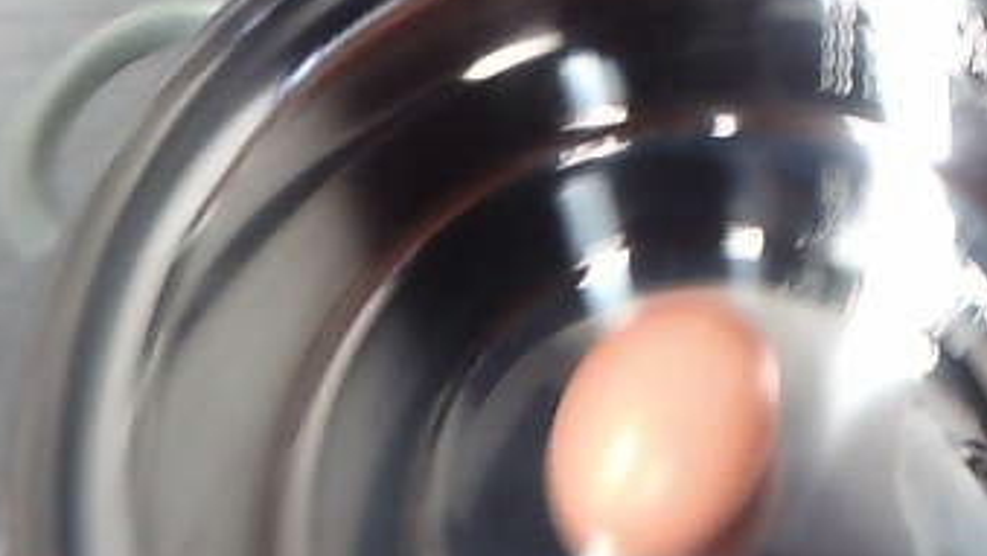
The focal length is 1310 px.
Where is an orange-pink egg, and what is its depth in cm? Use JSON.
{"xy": [668, 426], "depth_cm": 25.6}
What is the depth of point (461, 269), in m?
0.30
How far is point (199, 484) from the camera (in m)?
0.24
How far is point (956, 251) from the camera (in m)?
0.29
